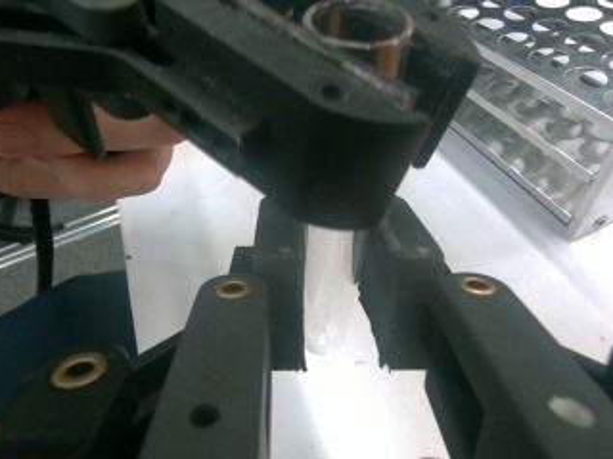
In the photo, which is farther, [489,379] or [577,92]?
[577,92]

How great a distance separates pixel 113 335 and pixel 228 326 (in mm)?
255

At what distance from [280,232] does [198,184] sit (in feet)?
0.752

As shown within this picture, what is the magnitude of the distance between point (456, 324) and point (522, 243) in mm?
191

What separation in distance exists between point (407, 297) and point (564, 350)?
27 mm

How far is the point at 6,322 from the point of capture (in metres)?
0.289

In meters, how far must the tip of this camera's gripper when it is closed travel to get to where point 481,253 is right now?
0.150

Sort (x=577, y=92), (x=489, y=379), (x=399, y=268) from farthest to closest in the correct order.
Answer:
1. (x=577, y=92)
2. (x=399, y=268)
3. (x=489, y=379)

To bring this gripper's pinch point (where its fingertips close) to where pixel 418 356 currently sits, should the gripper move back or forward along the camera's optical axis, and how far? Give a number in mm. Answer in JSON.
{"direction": "back", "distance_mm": 27}

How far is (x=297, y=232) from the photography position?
0.282 ft

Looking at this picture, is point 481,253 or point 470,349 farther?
point 481,253

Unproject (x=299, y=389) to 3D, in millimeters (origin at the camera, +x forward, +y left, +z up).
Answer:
(198, 3, -76)

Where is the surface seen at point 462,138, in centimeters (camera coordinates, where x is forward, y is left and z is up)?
(29.2, -10.9, 6.3)

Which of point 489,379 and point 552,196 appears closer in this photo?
point 489,379

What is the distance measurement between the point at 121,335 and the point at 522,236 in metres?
0.261

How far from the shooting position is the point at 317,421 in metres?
0.188

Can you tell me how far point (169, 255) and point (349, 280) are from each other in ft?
0.636

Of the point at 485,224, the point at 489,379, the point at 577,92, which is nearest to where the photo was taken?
the point at 489,379

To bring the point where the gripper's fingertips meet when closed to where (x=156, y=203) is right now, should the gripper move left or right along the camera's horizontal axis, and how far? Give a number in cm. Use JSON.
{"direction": "left", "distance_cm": 11.4}

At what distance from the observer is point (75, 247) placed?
113.9 cm

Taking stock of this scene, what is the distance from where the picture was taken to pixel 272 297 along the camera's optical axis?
0.263 ft

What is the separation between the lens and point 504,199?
0.254 m

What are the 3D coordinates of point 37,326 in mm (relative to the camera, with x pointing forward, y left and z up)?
(285, 187, -68)

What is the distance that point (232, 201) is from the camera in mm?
286

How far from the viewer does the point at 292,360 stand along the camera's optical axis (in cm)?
8.4

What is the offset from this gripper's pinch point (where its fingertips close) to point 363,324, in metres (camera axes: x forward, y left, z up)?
(0.102, -0.022, -0.042)

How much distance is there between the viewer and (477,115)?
26.4 centimetres
